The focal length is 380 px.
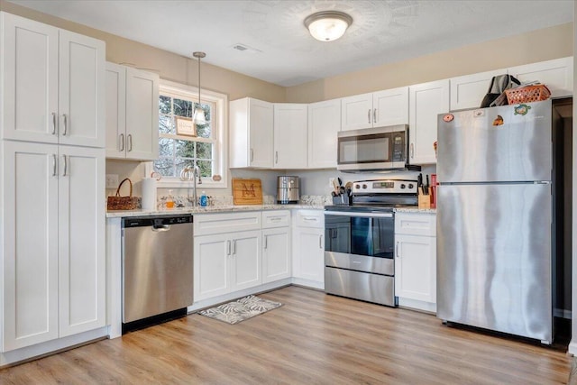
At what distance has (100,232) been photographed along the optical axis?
2738mm

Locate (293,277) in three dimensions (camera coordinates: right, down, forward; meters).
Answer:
(0.06, 0.97, 4.37)

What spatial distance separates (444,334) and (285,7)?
2.78 m

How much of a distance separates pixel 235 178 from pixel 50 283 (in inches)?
94.0

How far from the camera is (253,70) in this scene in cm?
453

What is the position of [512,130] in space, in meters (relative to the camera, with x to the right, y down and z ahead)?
(1.60, -0.45, 2.74)

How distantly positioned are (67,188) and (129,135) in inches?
33.3

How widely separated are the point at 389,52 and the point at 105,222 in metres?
3.12

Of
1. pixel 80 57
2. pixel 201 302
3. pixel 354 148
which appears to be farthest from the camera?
pixel 354 148

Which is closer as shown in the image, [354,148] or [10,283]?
[10,283]

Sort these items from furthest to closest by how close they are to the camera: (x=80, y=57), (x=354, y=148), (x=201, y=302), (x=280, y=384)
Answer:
(x=354, y=148), (x=201, y=302), (x=80, y=57), (x=280, y=384)

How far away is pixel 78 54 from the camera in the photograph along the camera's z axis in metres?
2.64

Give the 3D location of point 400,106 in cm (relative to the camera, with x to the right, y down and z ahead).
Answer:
(113, -86, 386)

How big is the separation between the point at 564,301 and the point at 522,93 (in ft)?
5.93

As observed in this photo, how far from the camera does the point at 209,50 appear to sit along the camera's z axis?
12.7ft

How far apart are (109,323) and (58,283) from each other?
496mm

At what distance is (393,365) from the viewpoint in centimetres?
235

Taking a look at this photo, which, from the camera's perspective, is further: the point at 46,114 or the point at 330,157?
the point at 330,157

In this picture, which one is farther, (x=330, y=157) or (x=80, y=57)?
(x=330, y=157)

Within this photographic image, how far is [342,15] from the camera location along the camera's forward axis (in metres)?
3.08

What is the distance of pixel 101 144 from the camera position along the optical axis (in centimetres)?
275

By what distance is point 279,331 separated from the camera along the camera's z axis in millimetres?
2941

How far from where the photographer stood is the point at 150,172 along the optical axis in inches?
145
